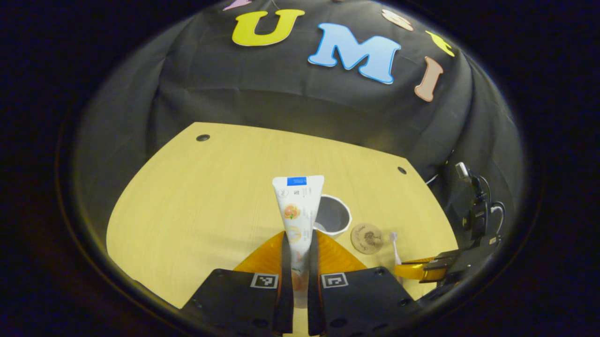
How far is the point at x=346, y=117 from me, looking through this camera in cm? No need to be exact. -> 64
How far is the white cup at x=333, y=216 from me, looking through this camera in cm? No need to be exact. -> 28
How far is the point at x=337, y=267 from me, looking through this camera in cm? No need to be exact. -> 8
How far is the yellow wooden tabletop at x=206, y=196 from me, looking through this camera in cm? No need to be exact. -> 33
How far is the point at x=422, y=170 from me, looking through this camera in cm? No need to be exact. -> 73
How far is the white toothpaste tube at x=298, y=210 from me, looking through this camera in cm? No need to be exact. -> 11
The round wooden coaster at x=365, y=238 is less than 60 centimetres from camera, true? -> Yep.
